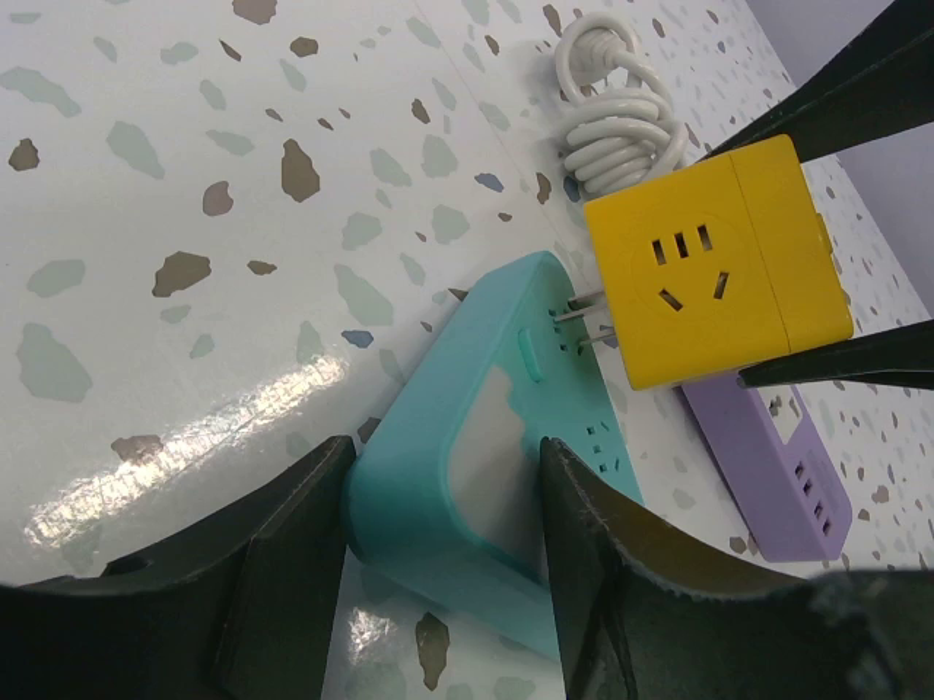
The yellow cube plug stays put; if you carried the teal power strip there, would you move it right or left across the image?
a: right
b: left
a: right
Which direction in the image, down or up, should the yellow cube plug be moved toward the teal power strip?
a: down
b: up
a: down
